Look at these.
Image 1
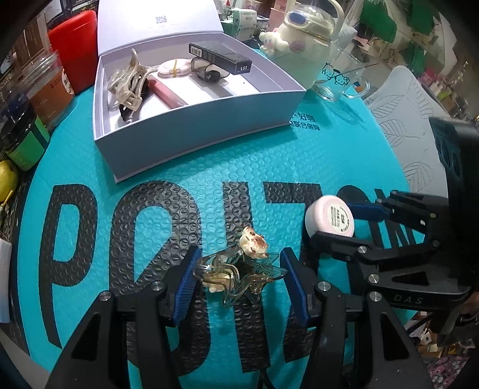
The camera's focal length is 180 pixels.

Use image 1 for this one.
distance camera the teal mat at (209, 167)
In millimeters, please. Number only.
172

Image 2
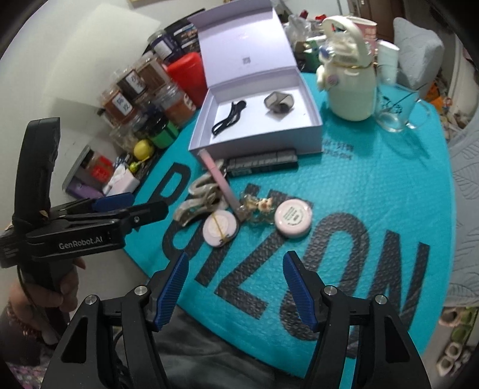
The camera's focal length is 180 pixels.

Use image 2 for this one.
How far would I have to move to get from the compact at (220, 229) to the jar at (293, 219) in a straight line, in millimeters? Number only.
104

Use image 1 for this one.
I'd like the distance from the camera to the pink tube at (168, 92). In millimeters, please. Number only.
186

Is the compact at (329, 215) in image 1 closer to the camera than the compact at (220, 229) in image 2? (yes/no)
Yes.

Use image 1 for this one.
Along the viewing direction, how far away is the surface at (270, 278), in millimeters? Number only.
100

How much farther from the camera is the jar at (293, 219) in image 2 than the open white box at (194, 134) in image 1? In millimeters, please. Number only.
66

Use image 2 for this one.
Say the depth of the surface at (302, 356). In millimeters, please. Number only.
154

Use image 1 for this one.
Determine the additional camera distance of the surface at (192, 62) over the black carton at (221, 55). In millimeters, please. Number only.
32

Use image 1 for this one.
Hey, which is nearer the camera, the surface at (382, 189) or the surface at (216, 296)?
surface at (216, 296)

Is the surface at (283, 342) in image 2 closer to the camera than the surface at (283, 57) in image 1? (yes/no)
Yes.

